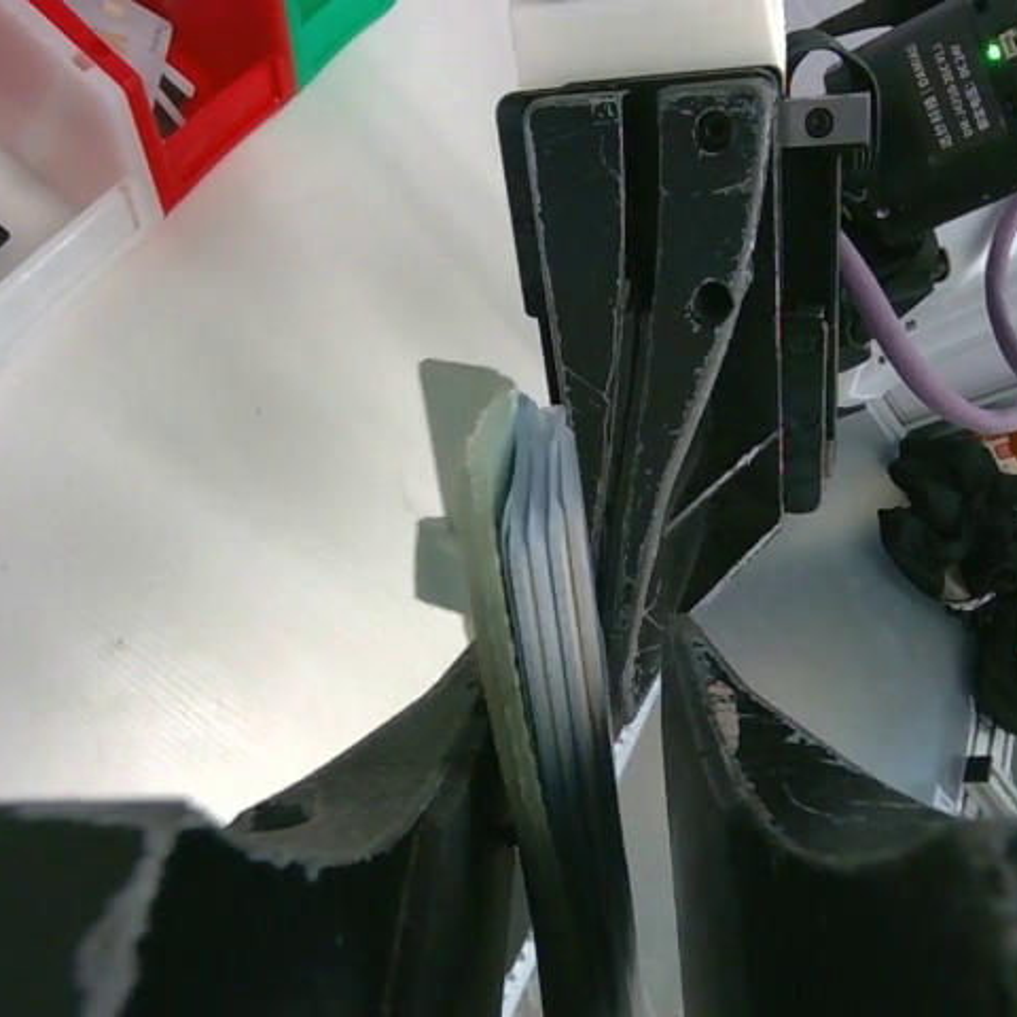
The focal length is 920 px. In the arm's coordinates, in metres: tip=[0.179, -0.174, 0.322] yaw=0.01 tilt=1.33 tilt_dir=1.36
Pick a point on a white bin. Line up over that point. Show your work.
White bin: at (11, 104)
Where the gripper would land: (80, 766)
Gap right in the image ≈ -0.083 m
Gap up in the image ≈ 0.264 m
Image right, in the arm's axes = (cos(yaw), sin(yaw)) = (cos(0.01), sin(0.01)) = (1.000, 0.010)
Image up, in the arm's axes = (-sin(yaw), cos(yaw)) = (-0.010, 1.000)
Move = gap right × image right + gap up × image up = -0.083 × (1.000, 0.010) + 0.264 × (-0.010, 1.000) = (-0.086, 0.263) m
New position = tip + move = (0.179, -0.174) + (-0.086, 0.263) = (0.093, 0.089) m
Distance to move = √((-0.086)² + 0.263²) = 0.277 m
Lined up already (within 0.02 m)? 0.277 ≥ 0.02, so no
